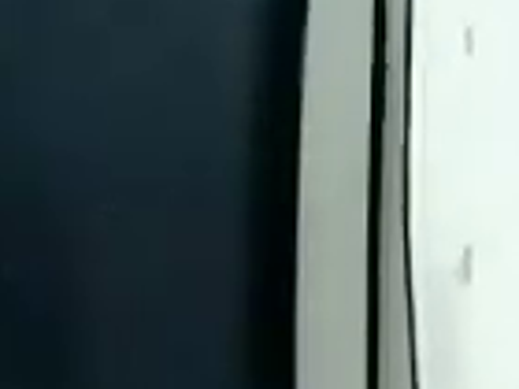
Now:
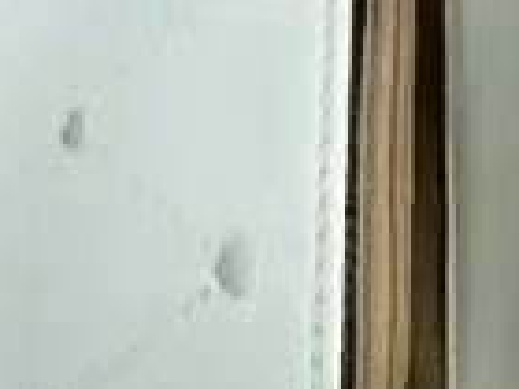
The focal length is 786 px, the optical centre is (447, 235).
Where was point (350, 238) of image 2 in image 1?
moved
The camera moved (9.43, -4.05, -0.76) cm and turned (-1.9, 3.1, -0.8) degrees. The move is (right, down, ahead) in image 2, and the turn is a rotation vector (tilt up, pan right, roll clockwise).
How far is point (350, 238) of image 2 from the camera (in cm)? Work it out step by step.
In image 1: it moved, so can't triangulate
Depth ≈ 10.7 cm
